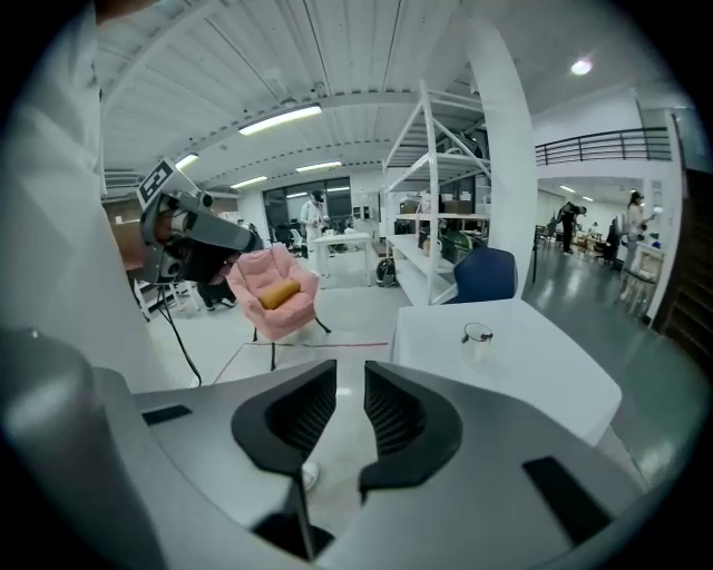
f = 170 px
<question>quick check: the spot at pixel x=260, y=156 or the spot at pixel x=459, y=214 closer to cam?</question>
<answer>spot at pixel x=459, y=214</answer>
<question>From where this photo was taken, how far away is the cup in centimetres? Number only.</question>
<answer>36</answer>
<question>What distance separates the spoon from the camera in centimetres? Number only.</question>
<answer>Not in view</answer>
